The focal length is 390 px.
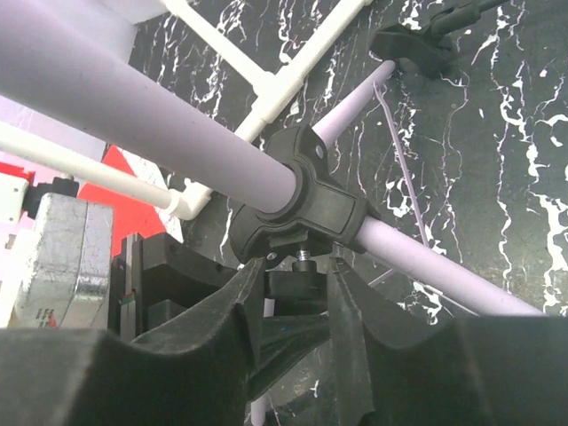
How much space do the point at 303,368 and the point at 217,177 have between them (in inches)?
12.65

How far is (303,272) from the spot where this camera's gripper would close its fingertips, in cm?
1.0

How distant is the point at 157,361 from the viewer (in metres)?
0.044

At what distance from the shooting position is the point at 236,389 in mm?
82

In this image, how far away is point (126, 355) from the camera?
4.0 centimetres

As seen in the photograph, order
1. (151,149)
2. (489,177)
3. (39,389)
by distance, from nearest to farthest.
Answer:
(39,389)
(151,149)
(489,177)

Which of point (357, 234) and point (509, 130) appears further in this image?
point (509, 130)

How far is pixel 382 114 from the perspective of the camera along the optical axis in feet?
1.366

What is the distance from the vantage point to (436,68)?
389 mm

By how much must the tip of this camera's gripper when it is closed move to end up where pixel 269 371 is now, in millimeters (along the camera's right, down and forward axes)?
(-7, 72, 72)

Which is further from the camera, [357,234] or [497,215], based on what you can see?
[497,215]

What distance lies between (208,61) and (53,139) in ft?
1.060

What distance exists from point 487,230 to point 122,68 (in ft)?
1.058

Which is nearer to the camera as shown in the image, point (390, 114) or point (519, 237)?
point (519, 237)

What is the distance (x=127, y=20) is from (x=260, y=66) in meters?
0.433

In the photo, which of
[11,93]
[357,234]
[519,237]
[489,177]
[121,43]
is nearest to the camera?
[11,93]

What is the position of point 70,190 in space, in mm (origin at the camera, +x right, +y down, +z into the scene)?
(-81, -9, 149)

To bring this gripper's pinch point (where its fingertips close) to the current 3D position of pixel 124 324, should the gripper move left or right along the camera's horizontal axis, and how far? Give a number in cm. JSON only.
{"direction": "left", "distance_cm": 6.7}

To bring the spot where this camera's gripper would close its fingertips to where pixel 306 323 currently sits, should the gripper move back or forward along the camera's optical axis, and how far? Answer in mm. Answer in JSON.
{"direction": "forward", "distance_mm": 67}

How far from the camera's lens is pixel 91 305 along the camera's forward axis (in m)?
0.127

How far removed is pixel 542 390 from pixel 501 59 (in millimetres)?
413

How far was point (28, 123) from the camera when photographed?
2.214 ft

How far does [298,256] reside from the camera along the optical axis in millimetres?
154

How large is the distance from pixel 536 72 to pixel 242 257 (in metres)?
0.338

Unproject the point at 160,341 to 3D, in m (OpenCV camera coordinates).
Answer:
(-0.023, 0.024, 0.073)

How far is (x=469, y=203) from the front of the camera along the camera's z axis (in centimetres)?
34.1

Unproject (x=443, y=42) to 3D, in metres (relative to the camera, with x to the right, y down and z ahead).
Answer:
(0.162, -0.173, 0.382)
